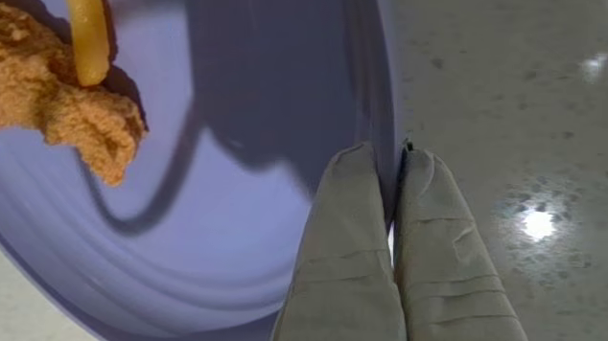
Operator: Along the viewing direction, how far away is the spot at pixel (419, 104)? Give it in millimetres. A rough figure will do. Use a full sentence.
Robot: In this image, the depth of the spot at pixel (419, 104) is roughly 223 mm.
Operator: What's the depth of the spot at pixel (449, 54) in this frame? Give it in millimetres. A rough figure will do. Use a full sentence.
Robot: Seen from the camera, the spot at pixel (449, 54) lies at a depth of 211 mm.
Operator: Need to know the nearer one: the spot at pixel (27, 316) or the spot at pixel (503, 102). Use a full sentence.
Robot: From the camera's viewpoint, the closer of the spot at pixel (27, 316) and the spot at pixel (503, 102) is the spot at pixel (503, 102).
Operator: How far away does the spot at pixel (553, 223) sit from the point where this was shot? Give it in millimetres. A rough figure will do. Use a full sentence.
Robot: From where the picture was taken, the spot at pixel (553, 223) is about 228 mm away.
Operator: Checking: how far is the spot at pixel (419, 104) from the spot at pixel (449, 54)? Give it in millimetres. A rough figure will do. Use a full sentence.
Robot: The real-world distance between the spot at pixel (419, 104) and the spot at pixel (449, 54) is approximately 22 mm.
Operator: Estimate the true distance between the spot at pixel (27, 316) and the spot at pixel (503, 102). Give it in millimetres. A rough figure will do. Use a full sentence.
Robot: distance from the spot at pixel (27, 316) to the spot at pixel (503, 102) is roughly 271 mm
